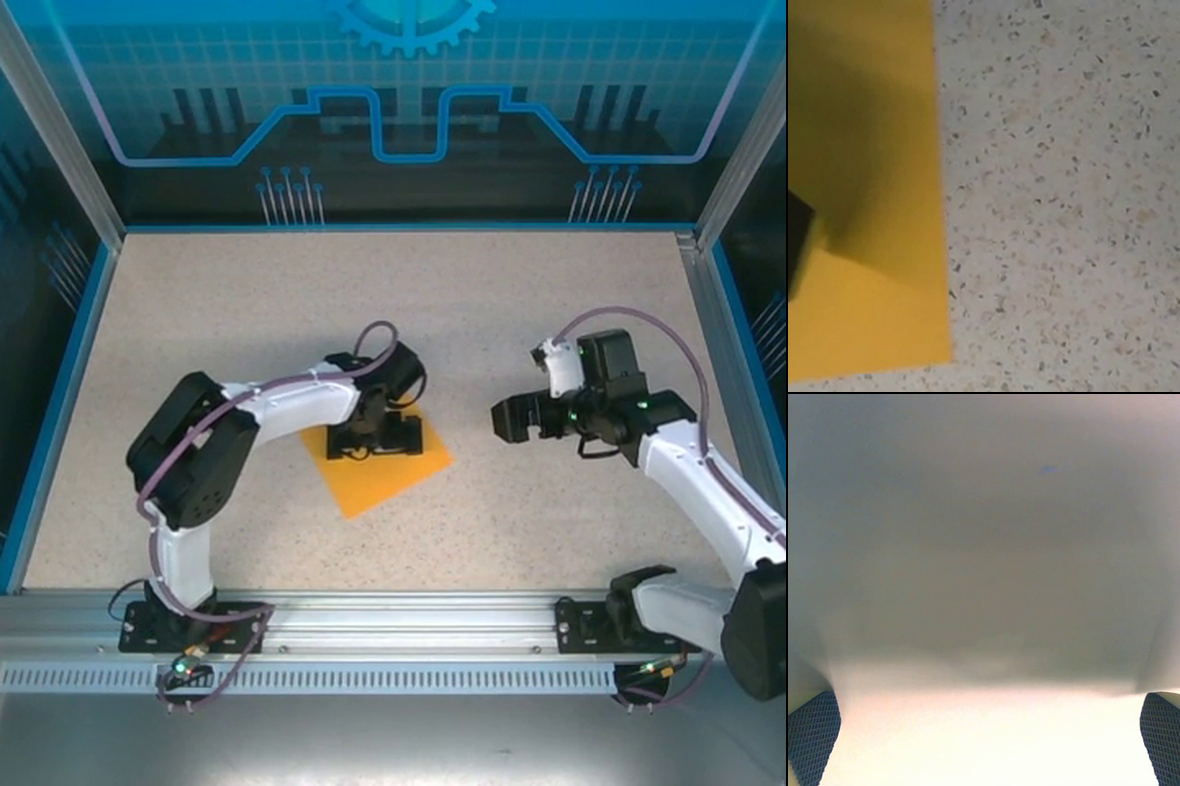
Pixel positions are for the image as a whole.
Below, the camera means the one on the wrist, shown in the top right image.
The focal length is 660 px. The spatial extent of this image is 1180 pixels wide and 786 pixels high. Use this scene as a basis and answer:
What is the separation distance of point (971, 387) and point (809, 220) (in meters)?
0.08

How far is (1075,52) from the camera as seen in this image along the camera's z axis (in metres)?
0.25

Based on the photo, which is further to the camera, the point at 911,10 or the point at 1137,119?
the point at 911,10

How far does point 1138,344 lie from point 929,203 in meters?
0.10

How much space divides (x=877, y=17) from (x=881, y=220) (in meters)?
0.09

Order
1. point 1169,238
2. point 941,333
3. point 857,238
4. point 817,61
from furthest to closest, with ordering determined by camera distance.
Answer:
1. point 817,61
2. point 857,238
3. point 941,333
4. point 1169,238

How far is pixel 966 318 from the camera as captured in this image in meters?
0.25

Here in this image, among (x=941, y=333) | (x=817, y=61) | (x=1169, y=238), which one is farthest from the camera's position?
(x=817, y=61)

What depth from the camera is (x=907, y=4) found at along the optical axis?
29.6 centimetres

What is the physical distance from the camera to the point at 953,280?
0.25m

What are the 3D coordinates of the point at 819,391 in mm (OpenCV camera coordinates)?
(-65, 79, 269)

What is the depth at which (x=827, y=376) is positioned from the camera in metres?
0.27

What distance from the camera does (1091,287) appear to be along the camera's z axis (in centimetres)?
22.7

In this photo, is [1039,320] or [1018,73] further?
[1018,73]

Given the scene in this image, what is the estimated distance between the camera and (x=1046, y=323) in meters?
0.23

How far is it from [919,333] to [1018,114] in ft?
0.30

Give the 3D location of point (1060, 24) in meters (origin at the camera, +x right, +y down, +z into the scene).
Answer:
(0.030, -0.067, 0.258)

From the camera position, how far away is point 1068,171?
24.1 centimetres

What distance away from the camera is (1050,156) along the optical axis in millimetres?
247

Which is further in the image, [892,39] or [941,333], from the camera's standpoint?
[892,39]

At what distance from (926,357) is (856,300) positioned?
0.133ft

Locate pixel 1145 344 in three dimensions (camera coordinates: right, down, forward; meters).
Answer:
(0.054, 0.050, 0.214)

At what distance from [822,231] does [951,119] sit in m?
0.07
